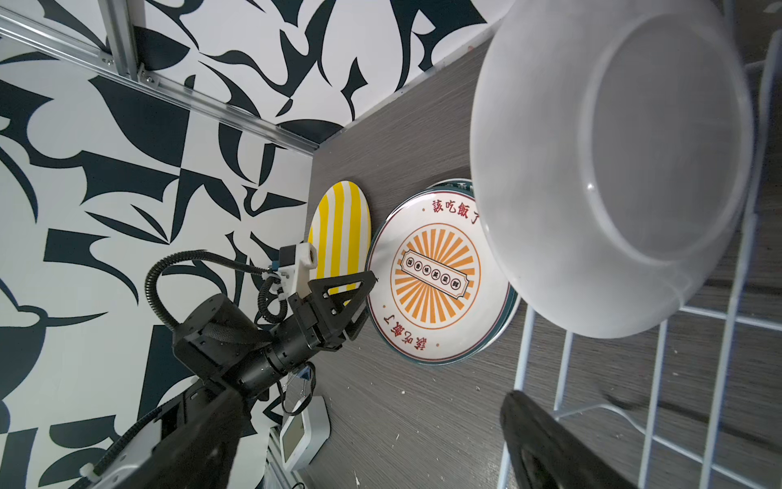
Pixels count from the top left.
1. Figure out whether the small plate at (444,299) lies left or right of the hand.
right
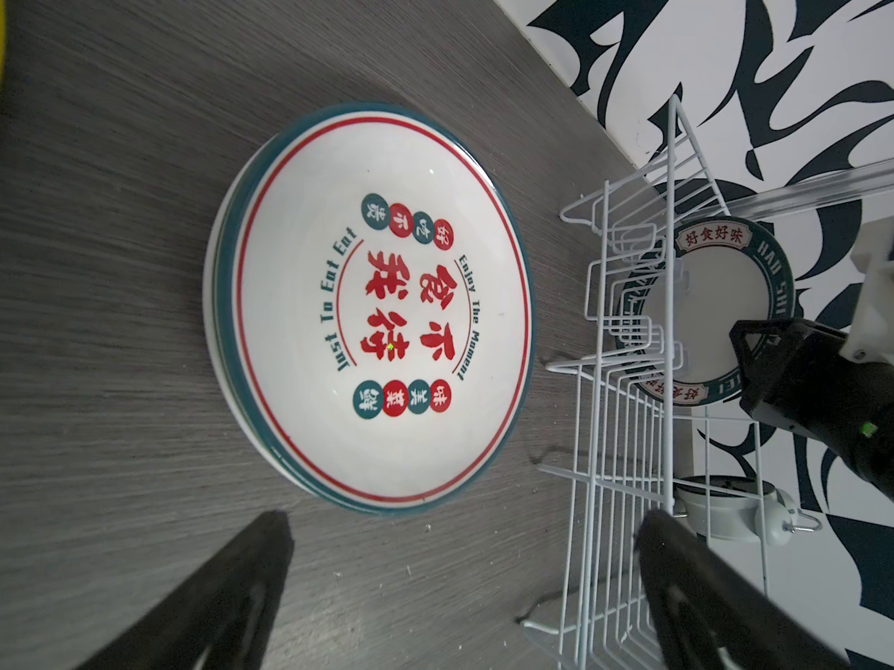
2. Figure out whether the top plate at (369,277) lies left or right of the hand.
left
